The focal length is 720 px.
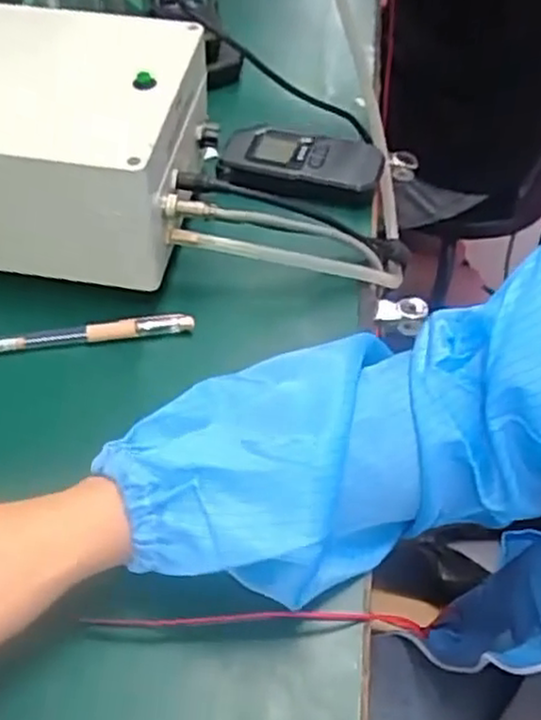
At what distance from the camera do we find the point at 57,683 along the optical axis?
33.3cm

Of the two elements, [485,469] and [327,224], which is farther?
[327,224]

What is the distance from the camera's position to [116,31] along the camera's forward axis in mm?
458

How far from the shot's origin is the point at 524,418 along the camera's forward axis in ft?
1.081

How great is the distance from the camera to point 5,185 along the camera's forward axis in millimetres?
397

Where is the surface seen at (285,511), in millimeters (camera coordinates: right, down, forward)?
(6, 64, 298)

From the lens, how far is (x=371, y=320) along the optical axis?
0.478m

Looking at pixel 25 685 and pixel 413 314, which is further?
pixel 413 314

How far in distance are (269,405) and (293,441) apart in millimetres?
44

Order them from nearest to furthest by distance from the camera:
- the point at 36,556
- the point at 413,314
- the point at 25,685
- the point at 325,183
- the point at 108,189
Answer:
the point at 36,556 → the point at 25,685 → the point at 108,189 → the point at 413,314 → the point at 325,183

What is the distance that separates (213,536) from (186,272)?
0.225 m

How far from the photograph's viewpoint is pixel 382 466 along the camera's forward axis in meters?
0.344

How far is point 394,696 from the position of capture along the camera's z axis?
49.4 cm

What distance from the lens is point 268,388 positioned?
1.235ft

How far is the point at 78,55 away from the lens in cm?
42.6

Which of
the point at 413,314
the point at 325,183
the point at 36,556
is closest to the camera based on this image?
the point at 36,556

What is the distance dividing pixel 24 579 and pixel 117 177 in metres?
0.217

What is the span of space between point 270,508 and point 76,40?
0.305 metres

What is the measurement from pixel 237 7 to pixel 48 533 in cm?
58.2

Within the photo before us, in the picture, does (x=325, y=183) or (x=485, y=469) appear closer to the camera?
(x=485, y=469)

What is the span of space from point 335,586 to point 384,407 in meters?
0.091

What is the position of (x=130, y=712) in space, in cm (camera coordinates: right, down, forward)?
(-6.8, 17.3, 33.6)

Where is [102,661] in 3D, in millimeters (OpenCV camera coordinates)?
(-83, 148, 339)
